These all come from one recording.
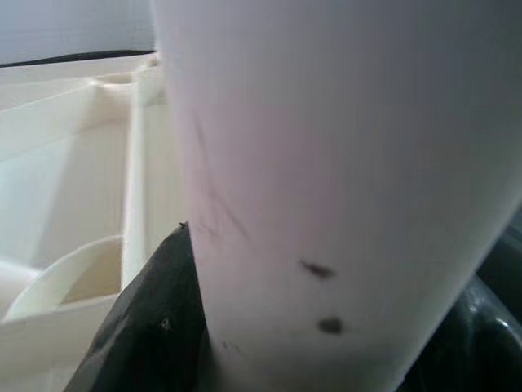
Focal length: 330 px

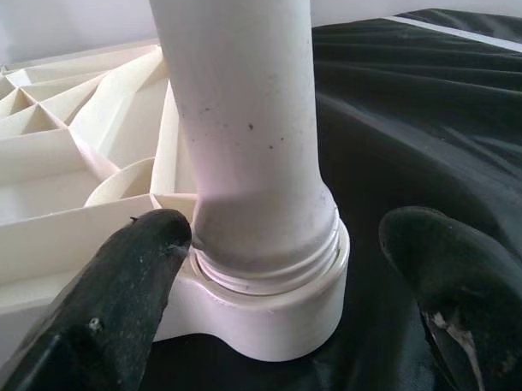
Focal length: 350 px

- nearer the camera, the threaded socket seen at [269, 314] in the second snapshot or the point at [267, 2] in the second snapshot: The point at [267, 2] in the second snapshot.
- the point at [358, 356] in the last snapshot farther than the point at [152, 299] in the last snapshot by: 1.9 inches.
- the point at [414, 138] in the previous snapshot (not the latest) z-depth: 1.8 inches.
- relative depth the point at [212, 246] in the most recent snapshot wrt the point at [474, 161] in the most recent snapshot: -4.9 inches.
